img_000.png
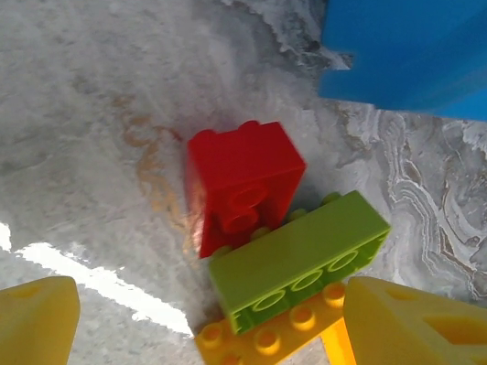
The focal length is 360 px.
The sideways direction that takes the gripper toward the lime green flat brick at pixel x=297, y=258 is right.
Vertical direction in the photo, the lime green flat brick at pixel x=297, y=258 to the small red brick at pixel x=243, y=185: up.
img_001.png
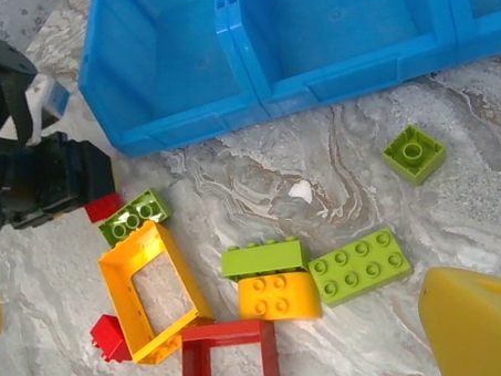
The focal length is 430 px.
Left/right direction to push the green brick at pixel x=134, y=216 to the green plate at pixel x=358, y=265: right.
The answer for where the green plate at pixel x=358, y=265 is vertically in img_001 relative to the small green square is down.
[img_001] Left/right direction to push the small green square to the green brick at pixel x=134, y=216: left.
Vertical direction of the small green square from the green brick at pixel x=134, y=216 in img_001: up
